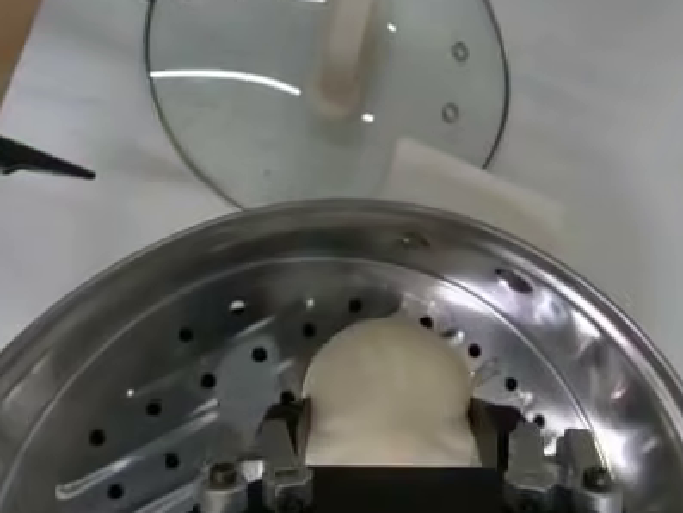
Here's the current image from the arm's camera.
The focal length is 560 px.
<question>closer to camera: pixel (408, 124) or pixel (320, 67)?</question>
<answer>Pixel (320, 67) is closest.</answer>
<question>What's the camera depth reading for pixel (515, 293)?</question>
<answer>The depth is 22.2 cm.</answer>
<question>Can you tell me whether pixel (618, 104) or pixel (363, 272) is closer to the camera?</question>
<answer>The nearer one is pixel (363, 272).</answer>
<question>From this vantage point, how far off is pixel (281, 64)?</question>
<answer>Its depth is about 43.3 cm.</answer>
